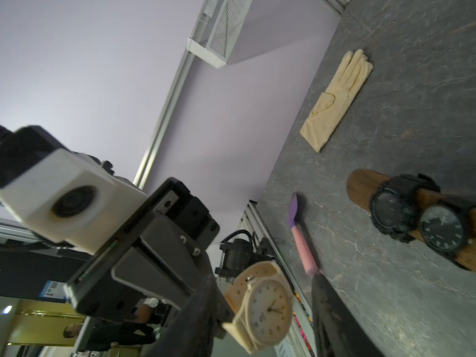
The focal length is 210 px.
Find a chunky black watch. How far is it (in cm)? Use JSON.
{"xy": [394, 208], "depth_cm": 22.9}
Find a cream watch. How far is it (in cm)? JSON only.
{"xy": [259, 293], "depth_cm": 12.0}
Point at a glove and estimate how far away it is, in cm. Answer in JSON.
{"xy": [333, 104], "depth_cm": 55.4}
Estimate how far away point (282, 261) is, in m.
0.529
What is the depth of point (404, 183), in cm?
23.2
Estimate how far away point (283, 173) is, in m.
0.665
